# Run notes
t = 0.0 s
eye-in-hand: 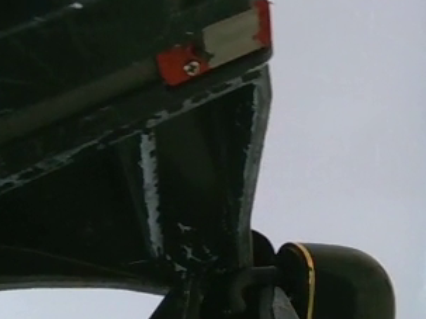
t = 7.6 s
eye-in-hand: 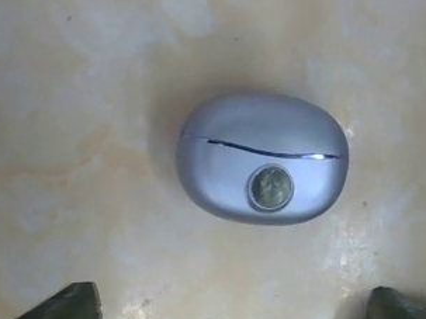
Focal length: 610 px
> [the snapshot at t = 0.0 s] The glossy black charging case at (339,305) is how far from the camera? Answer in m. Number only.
0.141
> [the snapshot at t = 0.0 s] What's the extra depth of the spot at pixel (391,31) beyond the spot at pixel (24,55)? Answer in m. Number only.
0.575
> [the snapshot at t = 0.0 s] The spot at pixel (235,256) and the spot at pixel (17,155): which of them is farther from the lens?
spot at pixel (235,256)
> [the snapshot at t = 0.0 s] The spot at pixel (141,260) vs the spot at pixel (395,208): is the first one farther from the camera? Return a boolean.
False
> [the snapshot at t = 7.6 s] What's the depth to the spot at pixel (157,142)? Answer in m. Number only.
0.233
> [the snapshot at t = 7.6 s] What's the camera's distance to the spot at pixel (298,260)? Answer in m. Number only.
0.250
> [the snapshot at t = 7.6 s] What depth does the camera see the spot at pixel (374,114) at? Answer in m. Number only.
0.249
